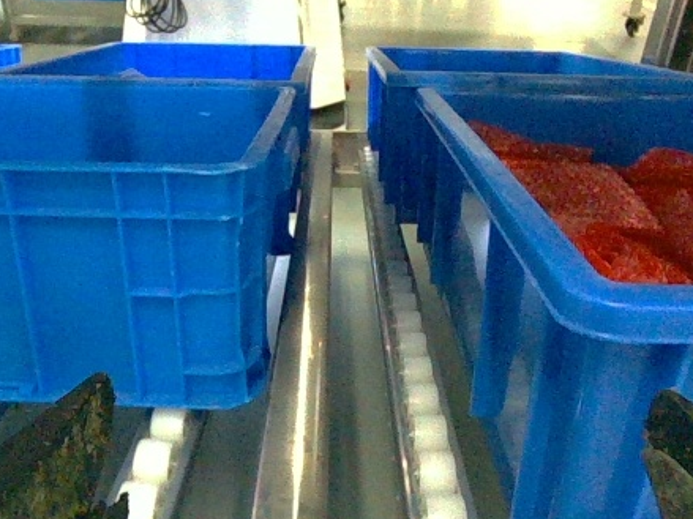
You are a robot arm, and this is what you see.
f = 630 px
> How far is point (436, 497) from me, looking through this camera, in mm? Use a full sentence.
The camera is separated from point (436, 497) by 365 millimetres.
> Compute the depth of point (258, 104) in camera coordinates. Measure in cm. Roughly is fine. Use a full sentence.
In camera coordinates, point (258, 104) has a depth of 65 centimetres.
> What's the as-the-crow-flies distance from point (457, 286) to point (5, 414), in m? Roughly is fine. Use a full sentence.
Going straight from point (457, 286) to point (5, 414) covers 0.35 metres.
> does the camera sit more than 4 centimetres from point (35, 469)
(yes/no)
yes
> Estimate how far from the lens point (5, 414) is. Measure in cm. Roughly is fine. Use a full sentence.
Measured from the camera, point (5, 414) is 44 centimetres away.
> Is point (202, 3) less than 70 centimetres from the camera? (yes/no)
no
